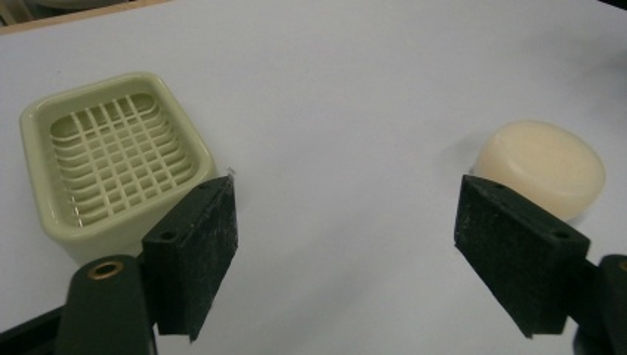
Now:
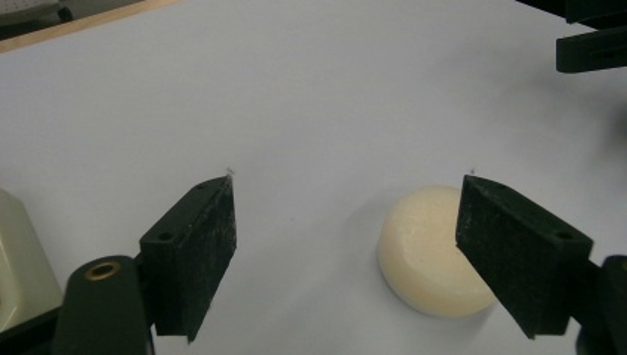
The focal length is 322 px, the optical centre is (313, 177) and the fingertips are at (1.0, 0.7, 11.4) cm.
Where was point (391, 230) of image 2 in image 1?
[493, 149]
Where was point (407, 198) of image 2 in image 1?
[506, 127]
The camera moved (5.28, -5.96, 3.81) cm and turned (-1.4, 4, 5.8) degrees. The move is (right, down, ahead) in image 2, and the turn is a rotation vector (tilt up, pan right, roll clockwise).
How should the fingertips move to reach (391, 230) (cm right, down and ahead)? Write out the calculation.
Same point in image 1: (493, 149)
Lens distortion: small
With the camera's turn undone = (493, 149) rotated by (1.4, -4, -5.8) degrees = (461, 126)
Disparity in y = 126 - 230 = -104 px
Pixels from centre = 126 - 177 = -51 px
Depth = (focal length * move down - pixels from centre * move ahead) / disparity = (322 * (-5.96) - (-51) * 3.81) / (-104) = (-1919.12 - (-194.31)) / (-104) = -1724.81 / (-104) = 16.6 cm
Right of the camera = (x - centre x) * depth / focal length = (391 - 313) * 16.6 / 322 = 4.0 cm
Down from the camera = (y - centre y) * depth / focal length = (230 - 177) * 16.6 / 322 = 2.7 cm
From the fingertips = (right, down, depth) - fingertips = (4.0, 2.7, 16.6) - (1.0, 0.7, 11.4) = (3.0, 2.0, 5.2) cm
Between the fingers? no
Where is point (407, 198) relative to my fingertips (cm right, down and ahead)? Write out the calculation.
Same point in image 1: (506, 127)
Lens distortion: small
With the camera's turn undone = (506, 127) rotated by (1.4, -4, -5.8) degrees = (471, 103)
Disparity in y = 103 - 198 = -95 px
Pixels from centre = 103 - 177 = -74 px
Depth = (focal length * move down - pixels from centre * move ahead) / disparity = (322 * (-5.96) - (-74) * 3.81) / (-95) = (-1919.12 - (-281.94)) / (-95) = -1637.18 / (-95) = 17.2 cm
Right of the camera = (x - centre x) * depth / focal length = (407 - 313) * 17.2 / 322 = 5.0 cm
Down from the camera = (y - centre y) * depth / focal length = (198 - 177) * 17.2 / 322 = 1.1 cm
From the fingertips = (right, down, depth) - fingertips = (5.0, 1.1, 17.2) - (1.0, 0.7, 11.4) = (4.0, 0.4, 5.8) cm
Between the fingers? no
